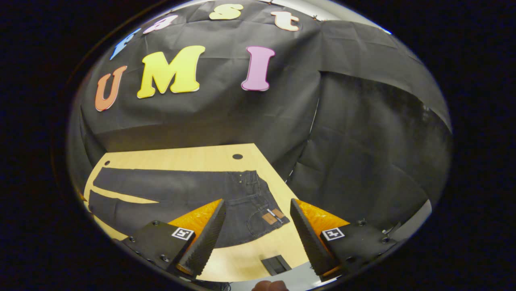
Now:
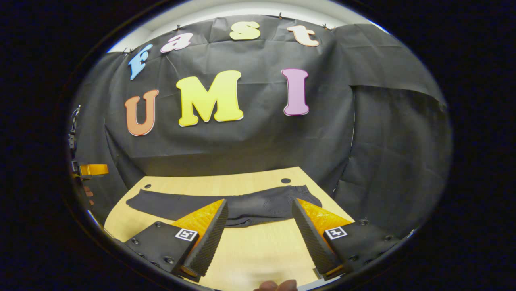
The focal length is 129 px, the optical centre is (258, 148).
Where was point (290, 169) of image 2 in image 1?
[245, 145]
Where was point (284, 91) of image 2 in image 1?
[245, 66]
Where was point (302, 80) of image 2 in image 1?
[266, 58]
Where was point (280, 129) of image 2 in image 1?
[235, 103]
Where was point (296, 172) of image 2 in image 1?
[250, 150]
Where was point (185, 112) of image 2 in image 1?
[144, 84]
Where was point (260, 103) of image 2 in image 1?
[218, 76]
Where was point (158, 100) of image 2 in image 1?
[124, 75]
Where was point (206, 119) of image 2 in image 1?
[162, 91]
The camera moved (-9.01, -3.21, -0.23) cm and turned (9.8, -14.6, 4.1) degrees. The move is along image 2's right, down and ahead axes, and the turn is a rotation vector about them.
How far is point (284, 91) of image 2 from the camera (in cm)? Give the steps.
Match in image 1: (245, 66)
Lens distortion: too large to triangulate
Estimated depth ~ 62.0 cm
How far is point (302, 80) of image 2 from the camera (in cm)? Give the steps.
Match in image 1: (266, 58)
Lens distortion: too large to triangulate
Estimated depth ~ 61.4 cm
